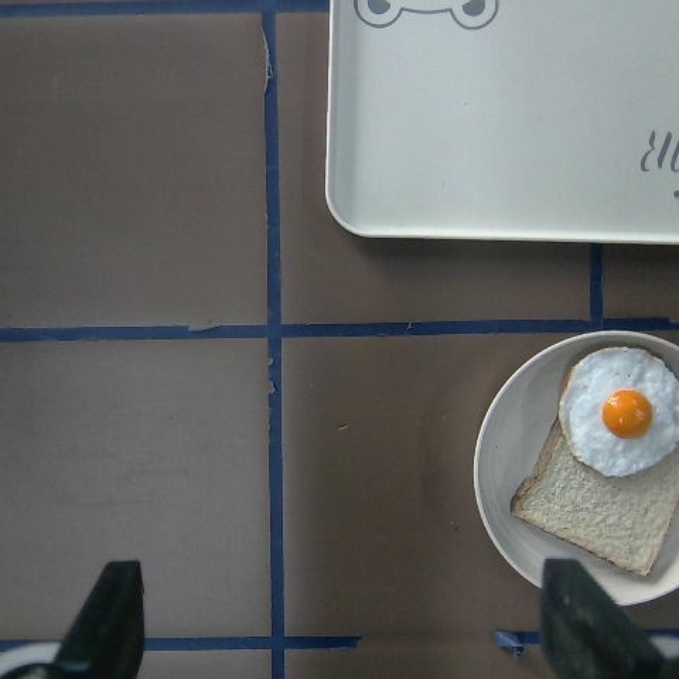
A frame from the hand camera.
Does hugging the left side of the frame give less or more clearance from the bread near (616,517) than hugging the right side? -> more
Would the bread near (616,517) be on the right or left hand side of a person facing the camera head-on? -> left
